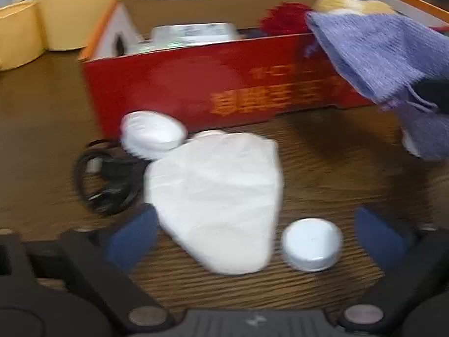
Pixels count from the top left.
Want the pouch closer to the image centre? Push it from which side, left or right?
right

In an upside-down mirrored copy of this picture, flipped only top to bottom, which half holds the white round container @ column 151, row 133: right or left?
left

